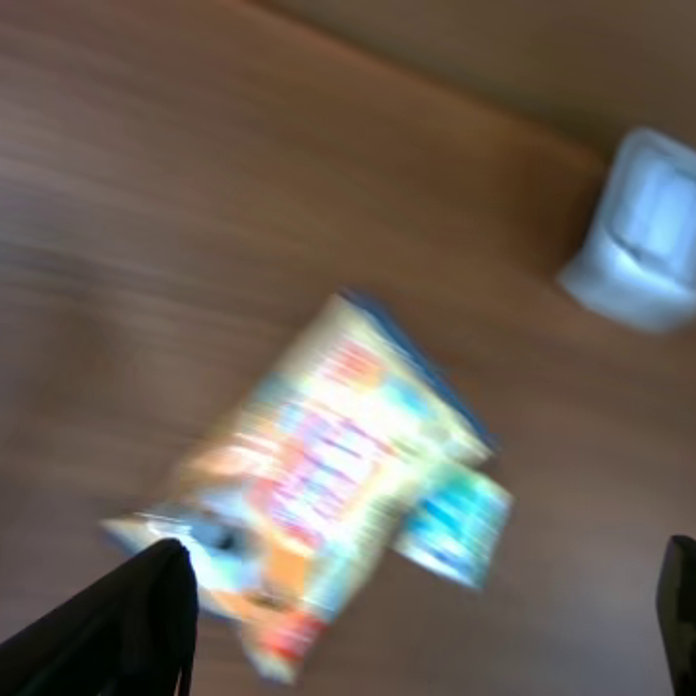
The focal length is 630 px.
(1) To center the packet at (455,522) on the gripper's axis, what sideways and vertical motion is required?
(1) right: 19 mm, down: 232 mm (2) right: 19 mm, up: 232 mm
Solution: 1
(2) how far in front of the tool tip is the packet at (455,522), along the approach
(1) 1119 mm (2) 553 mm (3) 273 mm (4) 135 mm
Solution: 3
